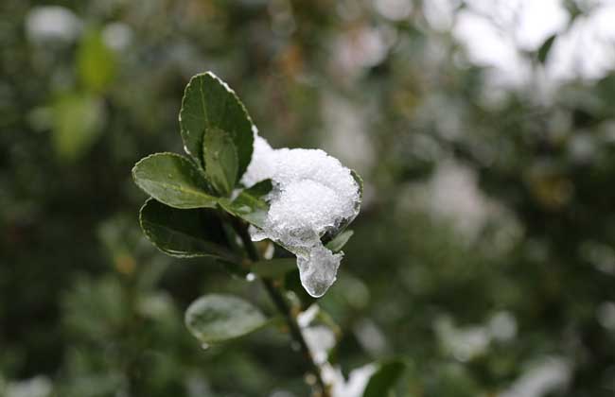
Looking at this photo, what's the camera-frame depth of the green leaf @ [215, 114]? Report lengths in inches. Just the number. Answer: 10
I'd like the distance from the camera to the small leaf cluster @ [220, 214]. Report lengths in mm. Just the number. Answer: 264
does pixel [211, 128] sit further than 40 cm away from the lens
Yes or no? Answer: No.
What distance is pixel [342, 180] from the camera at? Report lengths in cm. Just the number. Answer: 25
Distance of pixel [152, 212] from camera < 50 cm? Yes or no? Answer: Yes.
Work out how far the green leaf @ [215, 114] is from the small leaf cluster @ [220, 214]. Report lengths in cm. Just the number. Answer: 3
